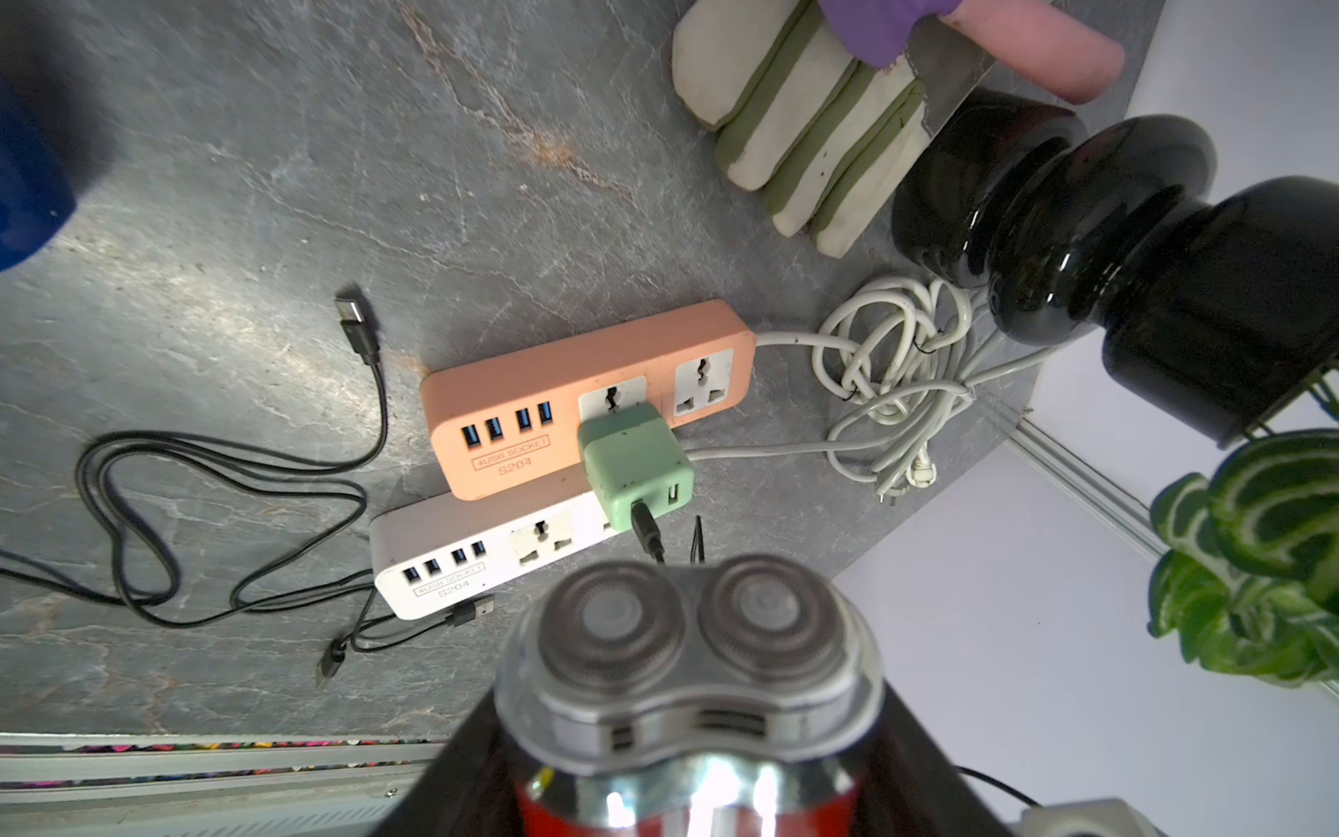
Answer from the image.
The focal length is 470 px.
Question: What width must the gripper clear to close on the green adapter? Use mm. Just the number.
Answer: 42

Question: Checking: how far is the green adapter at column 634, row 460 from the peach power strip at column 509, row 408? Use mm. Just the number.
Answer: 56

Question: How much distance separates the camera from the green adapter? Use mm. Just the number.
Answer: 204

